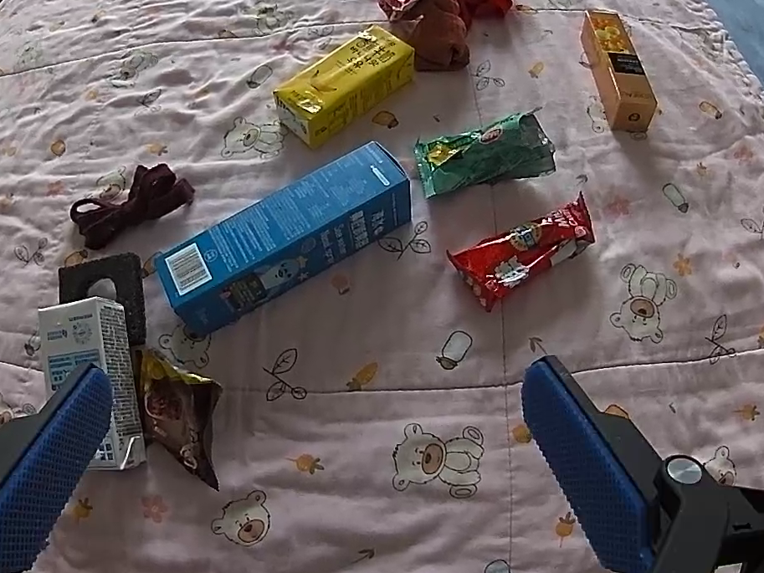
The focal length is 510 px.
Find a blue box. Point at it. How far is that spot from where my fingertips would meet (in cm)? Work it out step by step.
Where the fingertips would meet: at (318, 362), depth ≈ 12.9 cm
Blue box: at (283, 235), depth ≈ 32.8 cm
Ahead = object depth − fingertip depth = 32.8 − 12.9 = 19.9 cm
Right of the fingertips ≈ -2.1 cm
Down from the fingertips ≈ -2.7 cm
Distance = √(ahead² + right² + down²) = √(19.9² + (-2.1)² + (-2.7)²) = 20.2 cm
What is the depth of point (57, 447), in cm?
8.7
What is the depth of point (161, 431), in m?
0.30
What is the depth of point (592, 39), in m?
0.40
